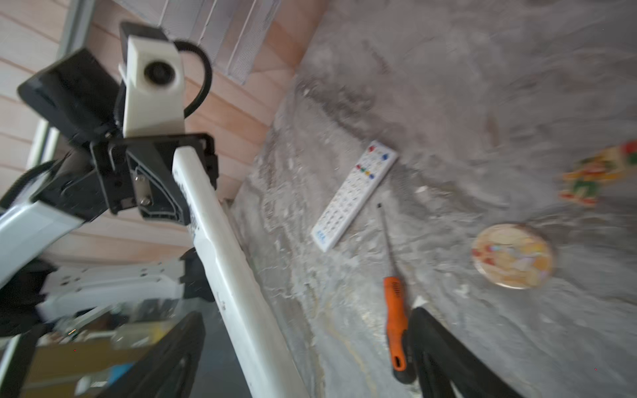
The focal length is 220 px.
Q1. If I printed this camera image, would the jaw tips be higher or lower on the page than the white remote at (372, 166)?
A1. lower

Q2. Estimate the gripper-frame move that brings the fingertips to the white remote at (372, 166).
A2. 0.109 m right; 0.028 m down; 0.258 m forward

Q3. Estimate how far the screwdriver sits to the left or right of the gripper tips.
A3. 0.113 m right

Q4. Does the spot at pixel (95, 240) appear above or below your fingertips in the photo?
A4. above

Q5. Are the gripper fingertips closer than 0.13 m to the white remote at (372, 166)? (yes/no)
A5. no

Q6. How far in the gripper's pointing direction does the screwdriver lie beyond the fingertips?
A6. roughly 0.127 m

